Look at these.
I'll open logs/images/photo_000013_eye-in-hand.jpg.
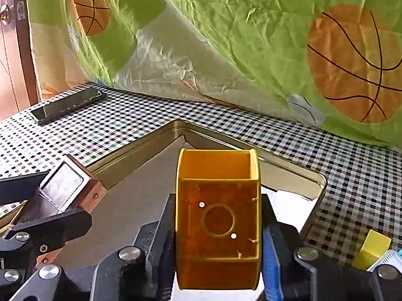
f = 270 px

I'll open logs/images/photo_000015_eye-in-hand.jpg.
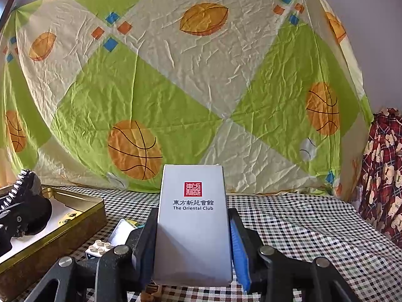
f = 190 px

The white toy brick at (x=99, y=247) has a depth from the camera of 22 centimeters.
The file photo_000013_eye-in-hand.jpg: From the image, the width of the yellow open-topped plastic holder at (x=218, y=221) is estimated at 3 centimeters.
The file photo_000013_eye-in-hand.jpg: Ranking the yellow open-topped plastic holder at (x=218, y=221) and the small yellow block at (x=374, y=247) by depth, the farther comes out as the small yellow block.
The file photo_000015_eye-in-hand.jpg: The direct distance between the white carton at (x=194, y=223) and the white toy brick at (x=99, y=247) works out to 19 centimeters.
